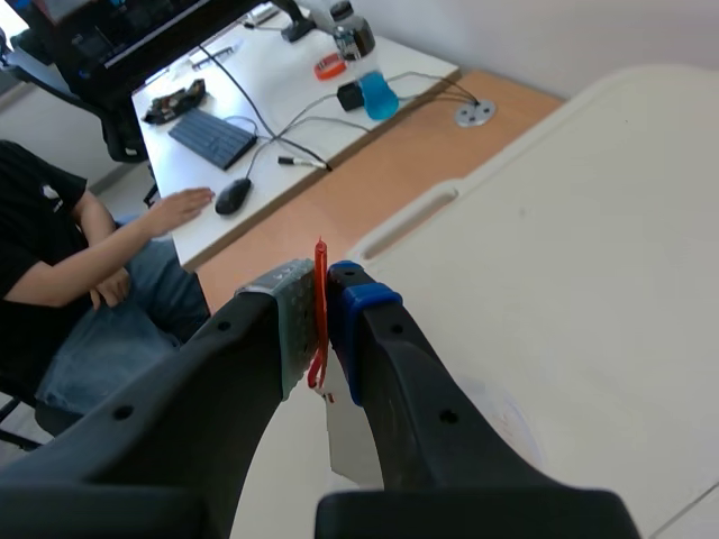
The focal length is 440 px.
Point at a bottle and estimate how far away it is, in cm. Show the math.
Pixel: (353, 34)
Endpoints: (349, 65), (377, 55)
Span in the image = √((377 − 349)² + (65 − 55)²) = 30 px
Actual span ≈ 5.8 cm
Distance from the camera = focal length × actual span ÷ span in the image = 440 × 5.8 ÷ 30 = 85.1 cm
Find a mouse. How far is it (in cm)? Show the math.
Pixel: (233, 195)
Endpoints: (223, 215), (241, 178)
Span in the image = √((241 − 223)² + (215 − 178)²) = 41 px
Actual span ≈ 8.9 cm
Distance from the camera = focal length × actual span ÷ span in the image = 440 × 8.9 ÷ 41 = 95.5 cm
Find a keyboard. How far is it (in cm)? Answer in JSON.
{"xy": [218, 140], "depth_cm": 111.4}
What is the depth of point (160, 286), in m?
1.160
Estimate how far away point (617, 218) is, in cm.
32.2
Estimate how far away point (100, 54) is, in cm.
105.9
